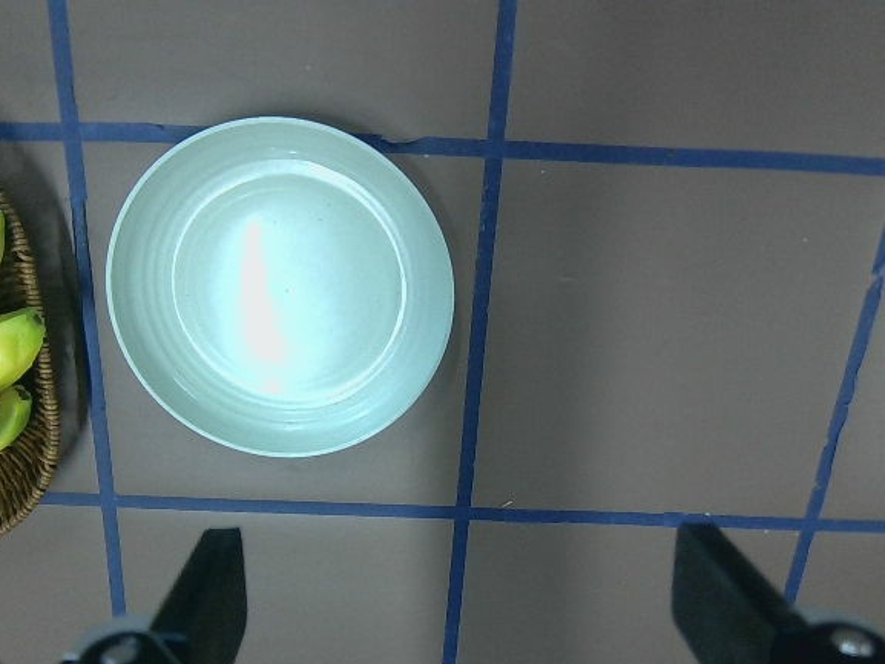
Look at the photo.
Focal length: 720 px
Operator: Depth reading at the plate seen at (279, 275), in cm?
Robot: 42.2 cm
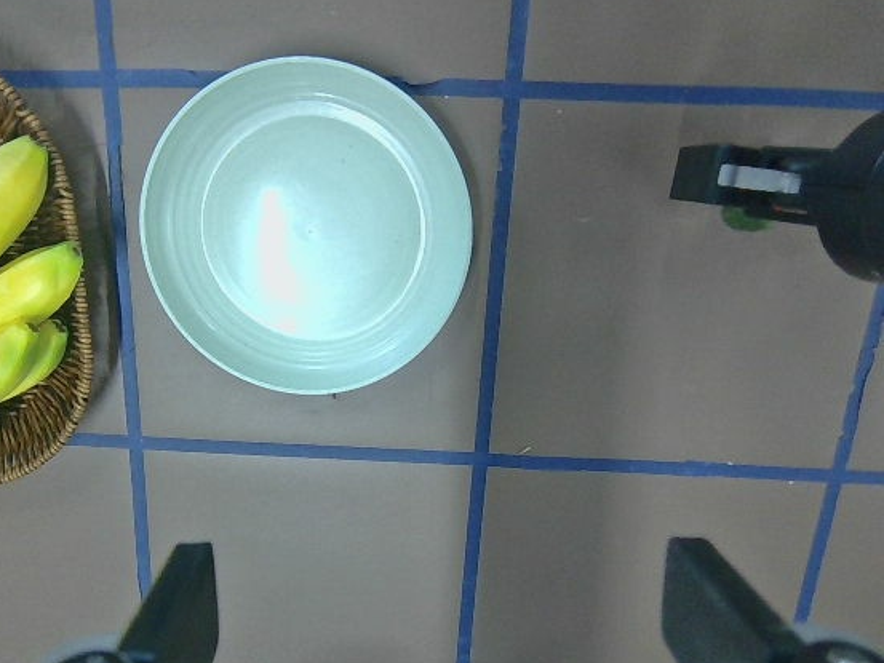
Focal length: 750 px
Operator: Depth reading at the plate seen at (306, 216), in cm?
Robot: 45.5 cm
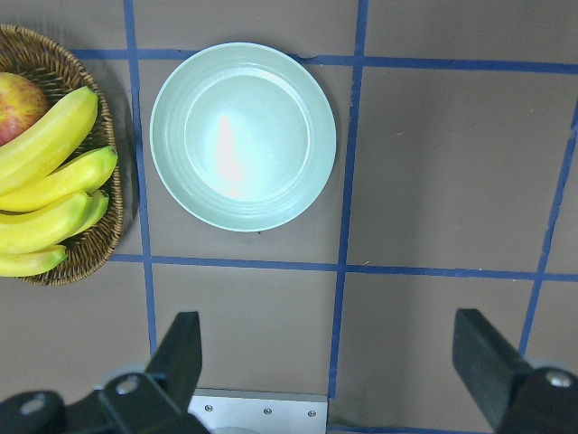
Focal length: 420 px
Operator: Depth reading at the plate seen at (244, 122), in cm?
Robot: 45.6 cm
